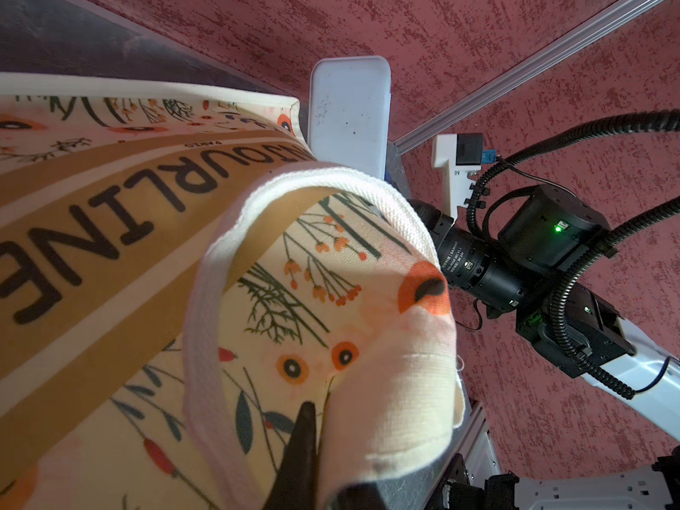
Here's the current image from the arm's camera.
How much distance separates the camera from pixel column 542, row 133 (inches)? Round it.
28
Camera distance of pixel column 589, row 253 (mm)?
264
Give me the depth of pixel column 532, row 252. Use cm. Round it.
28
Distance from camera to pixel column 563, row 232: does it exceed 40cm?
Nope.
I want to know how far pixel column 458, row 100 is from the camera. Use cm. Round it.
77
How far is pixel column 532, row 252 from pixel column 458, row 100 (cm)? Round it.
63
